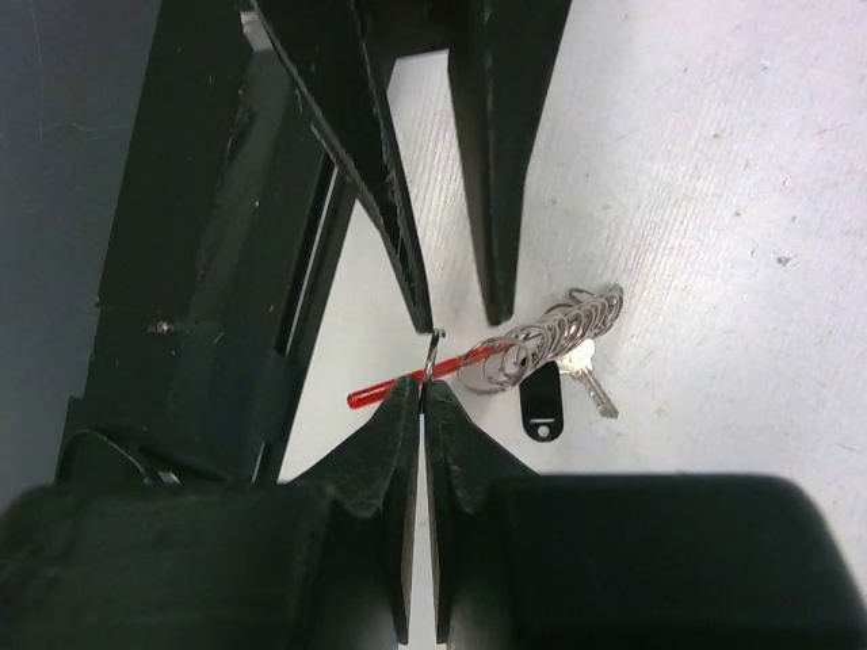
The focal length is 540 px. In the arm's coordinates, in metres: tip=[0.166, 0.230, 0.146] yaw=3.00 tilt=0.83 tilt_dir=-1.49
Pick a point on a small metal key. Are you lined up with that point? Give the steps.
Small metal key: pixel (576, 364)
Going straight down, the gripper lands at: (486, 341)
Gap right in the image ≈ 0.048 m
Gap up in the image ≈ -0.010 m
Image right, in the arm's axes = (cos(yaw), sin(yaw)) = (cos(3.00), sin(3.00)) = (-0.990, 0.141)
Image up, in the arm's axes = (-sin(yaw), cos(yaw)) = (-0.141, -0.990)
Move = gap right × image right + gap up × image up = 0.048 × (-0.990, 0.141) + (-0.010) × (-0.141, -0.990) = (-0.046, 0.017) m
New position = tip + move = (0.166, 0.230) + (-0.046, 0.017) = (0.120, 0.247) m
Distance to move = √((-0.046)² + 0.017²) = 0.049 m
Lined up (within 0.02 m)? 0.049 ≥ 0.02, so no
